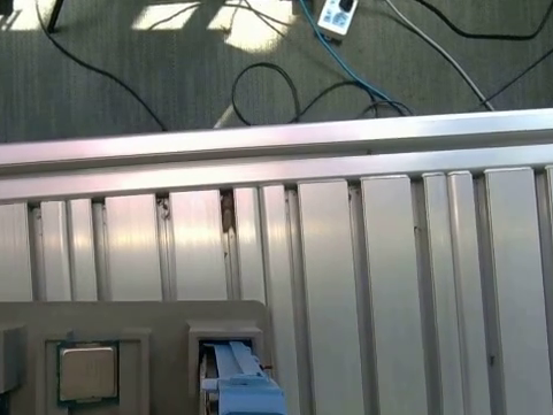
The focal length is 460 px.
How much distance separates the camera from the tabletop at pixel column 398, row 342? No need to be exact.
28 centimetres
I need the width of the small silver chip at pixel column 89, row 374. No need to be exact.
3 centimetres
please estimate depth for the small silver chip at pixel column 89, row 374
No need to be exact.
26 centimetres
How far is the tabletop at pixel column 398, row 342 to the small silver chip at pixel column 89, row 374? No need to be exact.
19 centimetres
